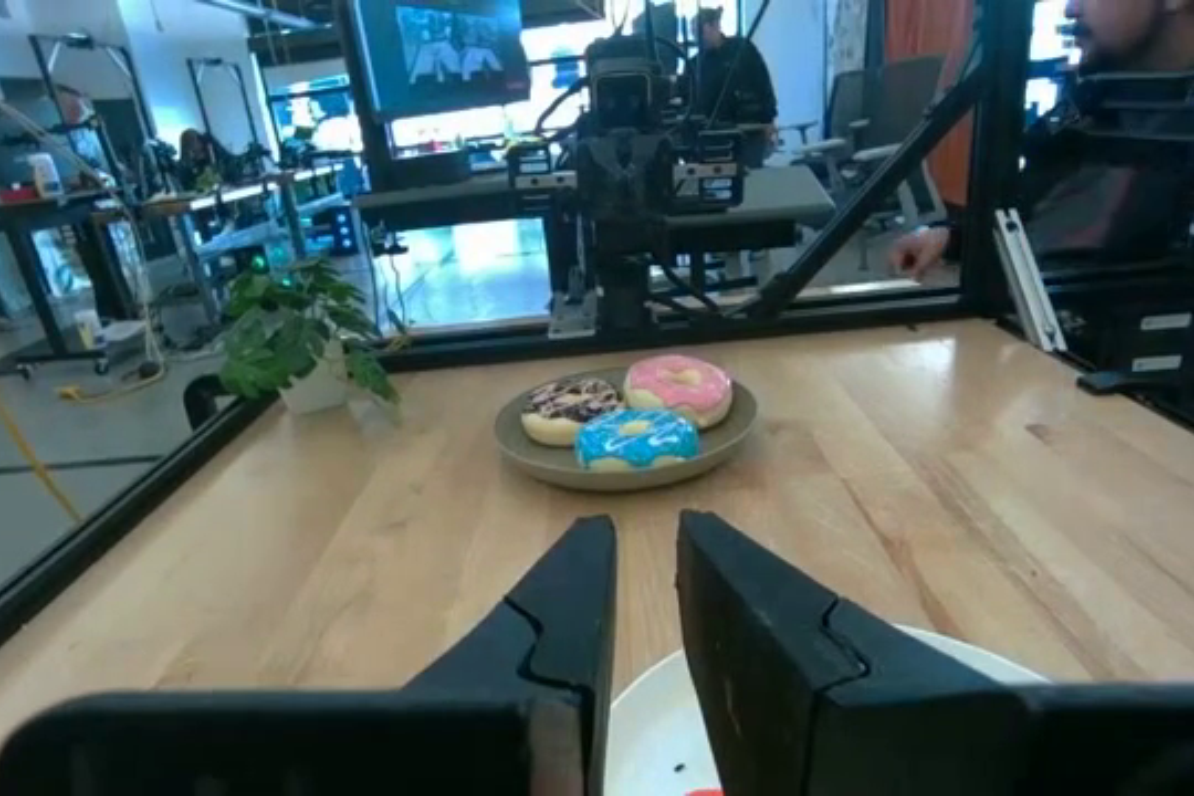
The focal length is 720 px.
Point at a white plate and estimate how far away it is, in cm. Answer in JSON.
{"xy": [657, 719], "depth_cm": 27.9}
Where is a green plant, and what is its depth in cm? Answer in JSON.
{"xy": [292, 308], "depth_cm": 61.7}
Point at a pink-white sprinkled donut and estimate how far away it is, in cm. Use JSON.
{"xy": [677, 383], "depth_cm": 51.3}
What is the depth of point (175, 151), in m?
3.483
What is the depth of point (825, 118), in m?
3.085
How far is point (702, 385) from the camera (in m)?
0.509
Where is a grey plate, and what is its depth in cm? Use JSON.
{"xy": [549, 463], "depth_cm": 49.1}
